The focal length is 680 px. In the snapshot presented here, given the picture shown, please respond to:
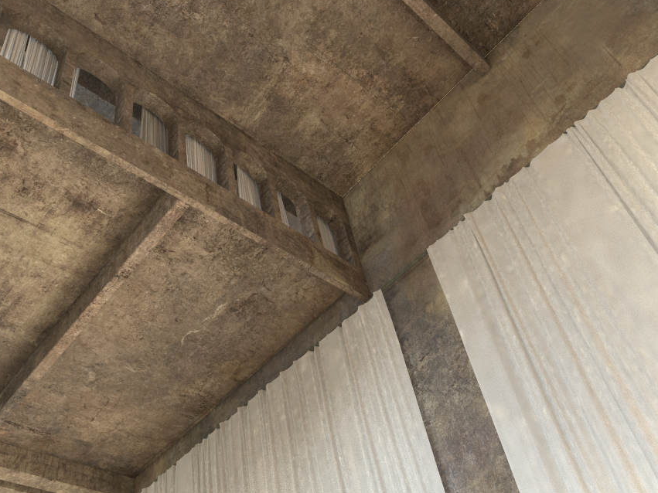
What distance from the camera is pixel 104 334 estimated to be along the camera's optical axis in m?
11.3

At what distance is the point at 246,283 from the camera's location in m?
11.1

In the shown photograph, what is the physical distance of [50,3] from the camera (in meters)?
9.99

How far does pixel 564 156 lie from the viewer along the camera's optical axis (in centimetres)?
917

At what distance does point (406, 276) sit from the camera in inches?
420

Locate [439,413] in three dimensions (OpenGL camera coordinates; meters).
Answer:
(1.48, -2.22, -8.91)

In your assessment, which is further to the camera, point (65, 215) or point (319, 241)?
point (319, 241)

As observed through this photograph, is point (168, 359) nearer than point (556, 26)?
No

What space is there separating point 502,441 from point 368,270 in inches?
171

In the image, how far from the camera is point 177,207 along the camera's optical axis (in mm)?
9254

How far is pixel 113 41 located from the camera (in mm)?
10494

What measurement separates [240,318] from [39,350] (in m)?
3.37

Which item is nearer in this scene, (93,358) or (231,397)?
(93,358)

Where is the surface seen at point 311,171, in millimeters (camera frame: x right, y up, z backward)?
(-314, 1340, -12613)

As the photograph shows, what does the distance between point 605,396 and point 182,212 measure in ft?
18.9

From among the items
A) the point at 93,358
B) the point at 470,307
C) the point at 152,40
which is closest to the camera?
the point at 470,307

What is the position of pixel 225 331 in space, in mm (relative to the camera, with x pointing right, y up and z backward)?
(-1818, -1495, -11790)

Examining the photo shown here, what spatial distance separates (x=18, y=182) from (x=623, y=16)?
850 centimetres

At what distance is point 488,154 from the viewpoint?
10552mm

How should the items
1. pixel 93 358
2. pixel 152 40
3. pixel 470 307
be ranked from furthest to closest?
pixel 93 358 → pixel 152 40 → pixel 470 307

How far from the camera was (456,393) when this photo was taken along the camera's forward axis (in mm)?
8846

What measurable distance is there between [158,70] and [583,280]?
7.05 m

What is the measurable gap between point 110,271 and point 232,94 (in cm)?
354
